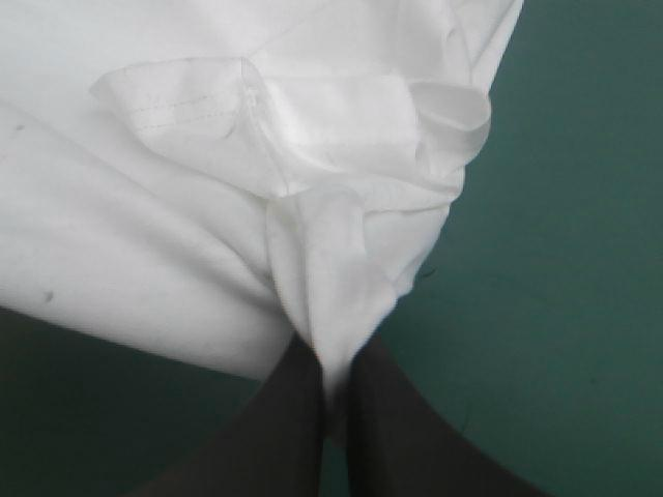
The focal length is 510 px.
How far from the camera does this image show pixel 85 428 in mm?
228

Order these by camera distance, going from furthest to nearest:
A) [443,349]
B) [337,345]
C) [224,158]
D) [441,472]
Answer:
[443,349] > [224,158] > [337,345] > [441,472]

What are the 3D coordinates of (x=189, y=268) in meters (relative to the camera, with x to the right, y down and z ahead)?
(-0.048, 0.015, 0.173)

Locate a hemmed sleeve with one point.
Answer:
(185,109)

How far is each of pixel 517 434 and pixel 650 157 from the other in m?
0.138

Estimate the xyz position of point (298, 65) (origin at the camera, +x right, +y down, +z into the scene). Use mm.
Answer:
(-13, -67, 217)

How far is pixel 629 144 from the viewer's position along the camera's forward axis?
23.6cm

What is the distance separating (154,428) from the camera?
0.746 ft

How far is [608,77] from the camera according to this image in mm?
239

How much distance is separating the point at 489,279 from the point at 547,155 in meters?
0.063

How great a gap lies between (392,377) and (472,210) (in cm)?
15.7

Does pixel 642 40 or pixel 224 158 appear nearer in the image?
pixel 224 158

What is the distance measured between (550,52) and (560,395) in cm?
15.7

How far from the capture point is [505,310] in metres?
0.232

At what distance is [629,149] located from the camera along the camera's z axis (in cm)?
23.6

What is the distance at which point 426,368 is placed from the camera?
0.230 metres

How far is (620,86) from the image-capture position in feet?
0.783

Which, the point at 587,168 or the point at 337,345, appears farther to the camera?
the point at 587,168
